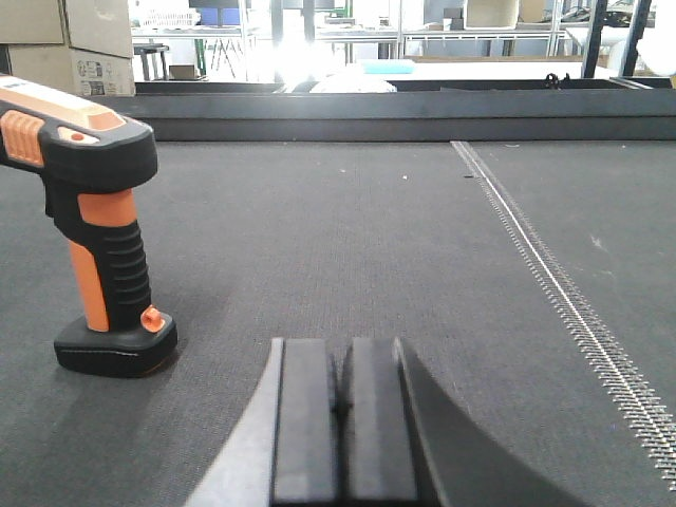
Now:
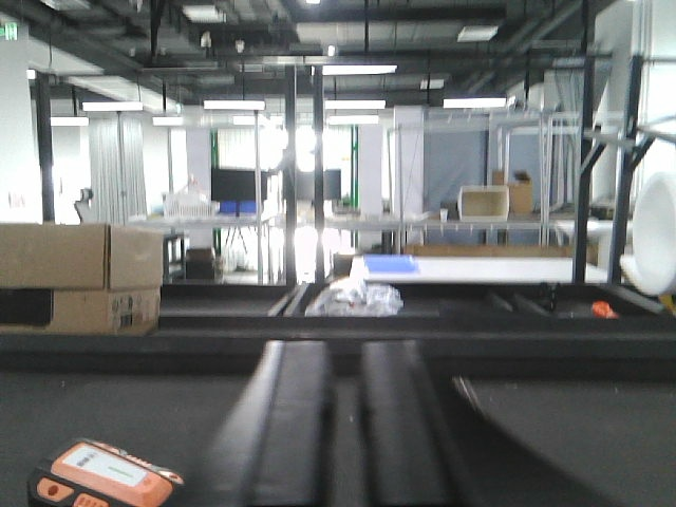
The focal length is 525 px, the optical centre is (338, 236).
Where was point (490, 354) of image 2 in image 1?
[493, 114]
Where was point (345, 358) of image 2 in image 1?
[341, 122]
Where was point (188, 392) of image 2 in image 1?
[169, 151]
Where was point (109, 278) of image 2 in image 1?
[68, 29]
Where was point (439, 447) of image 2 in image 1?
on the gripper
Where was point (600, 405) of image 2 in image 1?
[605, 156]
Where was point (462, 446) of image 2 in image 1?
on the gripper
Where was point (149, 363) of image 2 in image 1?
hidden
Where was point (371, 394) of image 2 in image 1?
on the gripper
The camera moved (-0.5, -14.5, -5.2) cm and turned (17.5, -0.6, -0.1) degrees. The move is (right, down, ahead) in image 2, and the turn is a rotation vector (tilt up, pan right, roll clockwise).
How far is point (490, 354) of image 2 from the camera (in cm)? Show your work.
Match in image 1: (493, 114)
Lens distortion: small
With the camera's turn undone = (493, 114) rotated by (-17.5, 0.6, 0.1) degrees = (495, 277)
Parallax in y = 277 - 354 = -77 px
Pixels from centre = 277 - 236 = 41 px
Depth = (focal length × move down - pixels from centre × move ahead) / parallax = (525 × (-14.5) - 41 × (-5.2)) / (-77) = (-7612.5 - (-213.2)) / (-77) = -7399.3 / (-77) = 96.1 cm
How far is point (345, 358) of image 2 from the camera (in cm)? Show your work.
Match in image 1: (341, 122)
Lens distortion: small
With the camera's turn undone = (341, 122) rotated by (-17.5, 0.6, 0.1) degrees = (346, 284)
Parallax in y = 284 - 358 = -74 px
Pixels from centre = 284 - 236 = 48 px
Depth = (focal length × move down - pixels from centre × move ahead) / parallax = (525 × (-14.5) - 48 × (-5.2)) / (-74) = (-7612.5 - (-249.6)) / (-74) = -7362.9 / (-74) = 99.5 cm
